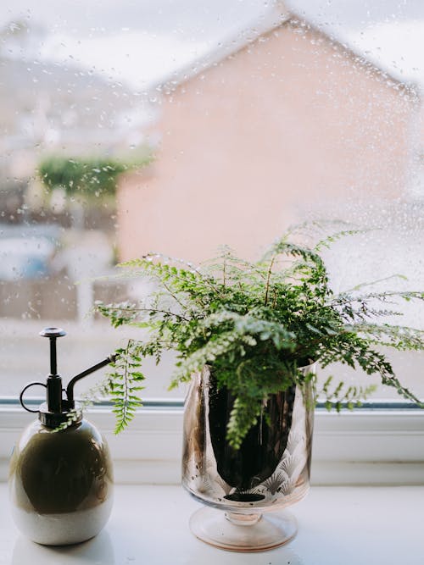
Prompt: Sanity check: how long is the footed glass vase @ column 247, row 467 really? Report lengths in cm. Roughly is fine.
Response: 17 cm.

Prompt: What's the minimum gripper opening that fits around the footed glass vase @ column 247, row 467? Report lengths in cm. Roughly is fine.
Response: 11 cm.

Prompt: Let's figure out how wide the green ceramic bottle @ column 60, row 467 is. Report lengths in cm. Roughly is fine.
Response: 9 cm.

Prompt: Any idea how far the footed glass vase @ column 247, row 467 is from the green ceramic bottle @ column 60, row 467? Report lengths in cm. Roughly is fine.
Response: 16 cm.

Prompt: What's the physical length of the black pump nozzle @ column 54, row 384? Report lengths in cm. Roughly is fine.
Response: 9 cm.

